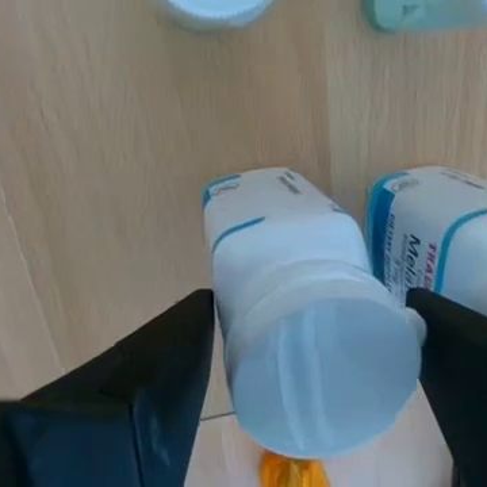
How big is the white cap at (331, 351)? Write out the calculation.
Actual size ≈ 3.8 cm
Opposite edges: (257, 442), (384, 288)
Size in the image = √((384 − 257)² + (442 − 288)²) = 200 px
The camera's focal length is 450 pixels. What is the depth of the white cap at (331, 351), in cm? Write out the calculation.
Depth = focal length × actual size / size in the image = 450 × 3.8 / 200 = 8.6 cm
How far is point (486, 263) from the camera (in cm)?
10.5
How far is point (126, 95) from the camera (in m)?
0.14
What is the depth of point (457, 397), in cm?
8.3
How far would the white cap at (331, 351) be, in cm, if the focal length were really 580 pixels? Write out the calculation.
Depth = focal length × actual size / size in the image = 580 × 3.8 / 200 = 11.0 cm
